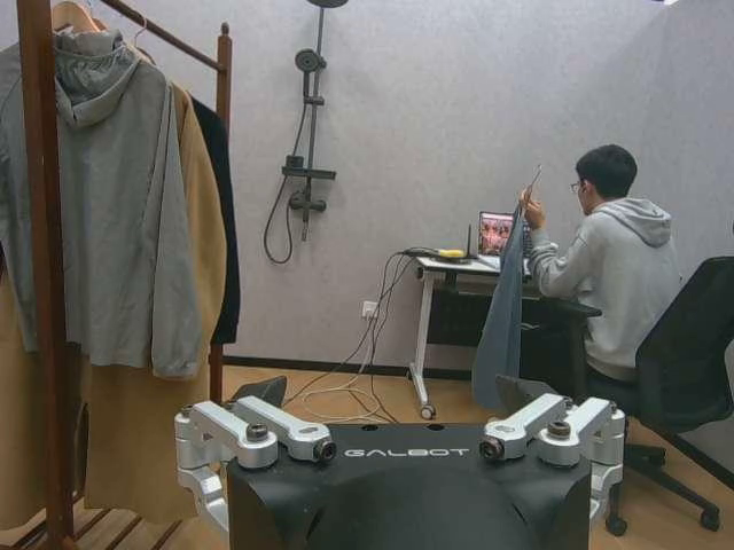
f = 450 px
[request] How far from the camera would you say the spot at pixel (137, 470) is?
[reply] approx. 1059 millimetres
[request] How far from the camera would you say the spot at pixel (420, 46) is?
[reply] approx. 2319 millimetres
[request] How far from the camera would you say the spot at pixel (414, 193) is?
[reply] approx. 2458 millimetres
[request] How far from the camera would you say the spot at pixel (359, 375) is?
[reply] approx. 2614 millimetres
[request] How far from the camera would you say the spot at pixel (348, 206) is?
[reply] approx. 2450 millimetres
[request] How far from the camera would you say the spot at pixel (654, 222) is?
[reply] approx. 1513 millimetres
